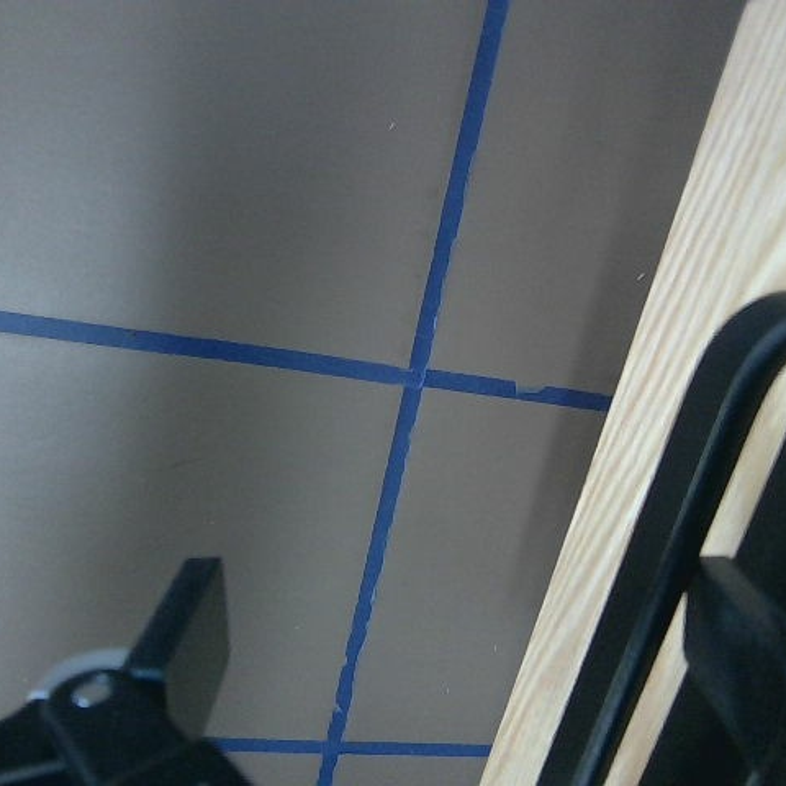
The lateral offset of the handle near (680,492) from the gripper fingertips is 3.7 centimetres right.
The handle near (680,492) sits 13.0 centimetres from the camera.
To point right at the handle near (680,492), the image-frame shift for the gripper is up.
